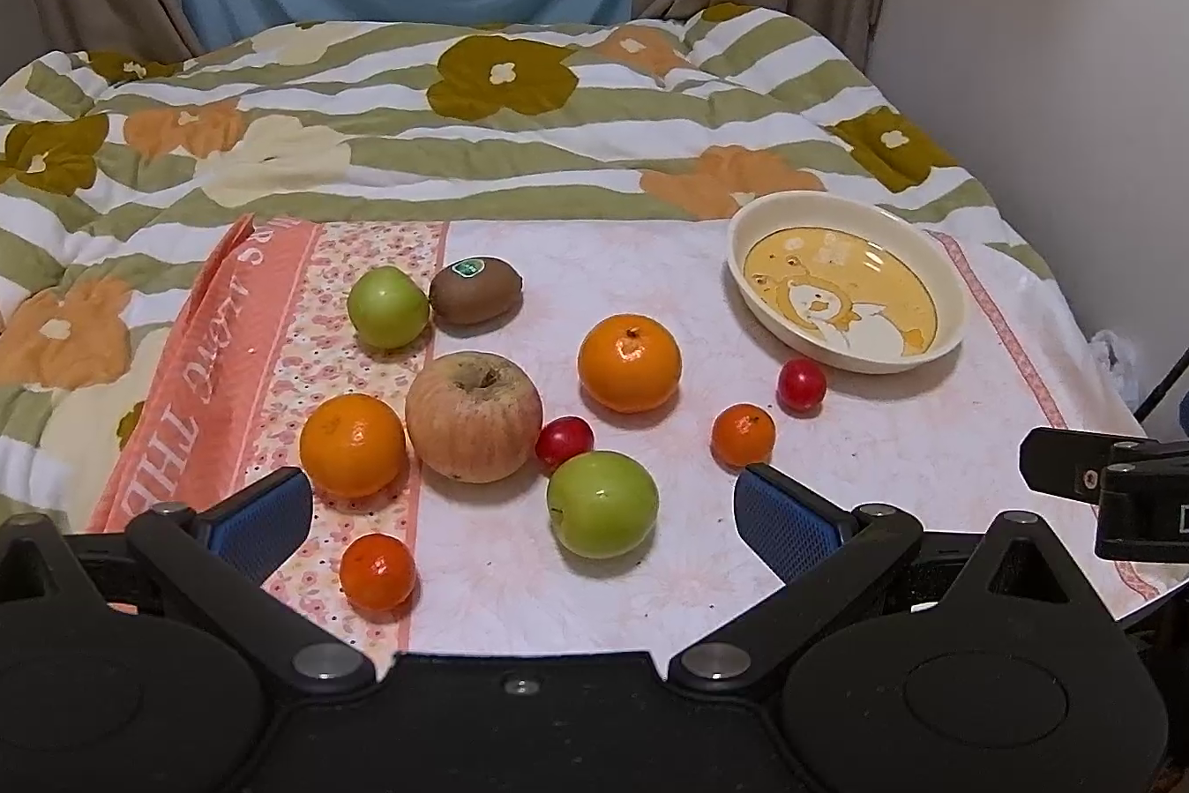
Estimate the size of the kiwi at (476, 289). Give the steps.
Physical size ≈ 6.1 cm
Endpoints: (432, 304), (519, 275)
Size in pixels = √((519 − 432)² + (304 − 275)²) = 92 px
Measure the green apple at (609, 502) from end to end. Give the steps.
Physical size ≈ 5.3 cm
Endpoints: (550, 516), (657, 491)
Size in pixels = √((657 − 550)² + (516 − 491)²) = 110 px
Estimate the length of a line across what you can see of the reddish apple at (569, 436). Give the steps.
Physical size ≈ 3.4 cm
Endpoints: (536, 455), (589, 425)
Size in pixels = √((589 − 536)² + (455 − 425)²) = 61 px
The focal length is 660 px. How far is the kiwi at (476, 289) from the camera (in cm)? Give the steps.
Depth = focal length × physical size ÷ size in pixels = 660 × 6.1 ÷ 92 = 43.8 cm
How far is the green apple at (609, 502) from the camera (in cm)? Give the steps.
Depth = focal length × physical size ÷ size in pixels = 660 × 5.3 ÷ 110 = 31.8 cm
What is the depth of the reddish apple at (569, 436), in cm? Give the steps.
Depth = focal length × physical size ÷ size in pixels = 660 × 3.4 ÷ 61 = 36.8 cm
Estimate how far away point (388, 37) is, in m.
1.175
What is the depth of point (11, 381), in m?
0.610
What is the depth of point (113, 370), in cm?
67.5
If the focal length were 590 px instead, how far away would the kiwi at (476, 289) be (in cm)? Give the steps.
Depth = focal length × physical size ÷ size in pixels = 590 × 6.1 ÷ 92 = 39.1 cm
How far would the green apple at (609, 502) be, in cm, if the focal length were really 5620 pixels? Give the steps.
Depth = focal length × physical size ÷ size in pixels = 5620 × 5.3 ÷ 110 = 270.8 cm
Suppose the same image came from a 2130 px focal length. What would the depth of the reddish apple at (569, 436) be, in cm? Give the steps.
Depth = focal length × physical size ÷ size in pixels = 2130 × 3.4 ÷ 61 = 118.7 cm
